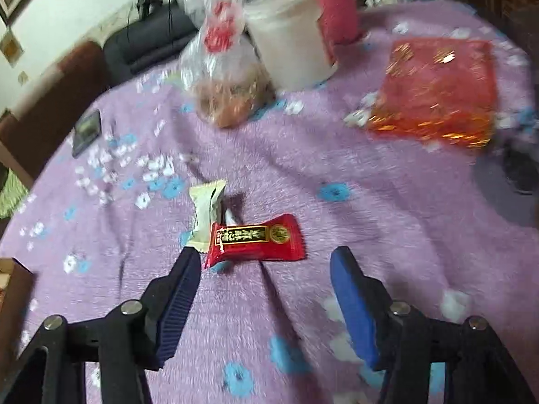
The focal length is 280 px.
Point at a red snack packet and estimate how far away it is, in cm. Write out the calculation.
Location: (277, 239)
Edges: (210, 244), (301, 236)
Apparent size = sqrt((301 - 210)^2 + (244 - 236)^2) = 91 px
Physical size: about 6.2 cm
Distance = focal length * physical size / apparent size = 280 * 6.2 / 91 = 19.1 cm
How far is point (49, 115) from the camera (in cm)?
116.7
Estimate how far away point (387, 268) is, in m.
0.15
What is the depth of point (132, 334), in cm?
6.6
